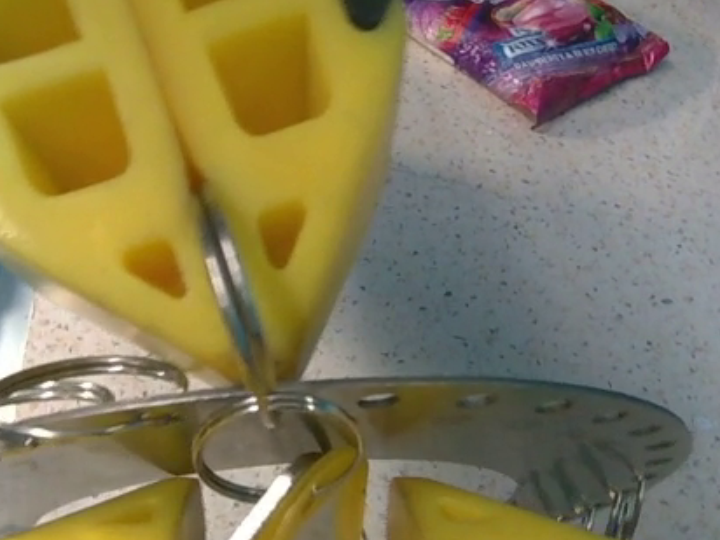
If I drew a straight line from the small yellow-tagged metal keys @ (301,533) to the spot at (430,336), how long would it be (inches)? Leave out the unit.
8.9
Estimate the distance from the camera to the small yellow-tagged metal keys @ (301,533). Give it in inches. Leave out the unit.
3.4
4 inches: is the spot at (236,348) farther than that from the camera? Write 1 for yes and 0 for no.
0
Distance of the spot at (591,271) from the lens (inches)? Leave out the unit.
13.7
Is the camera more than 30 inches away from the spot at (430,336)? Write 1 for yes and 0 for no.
0
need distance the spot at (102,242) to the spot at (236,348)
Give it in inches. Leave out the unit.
0.6
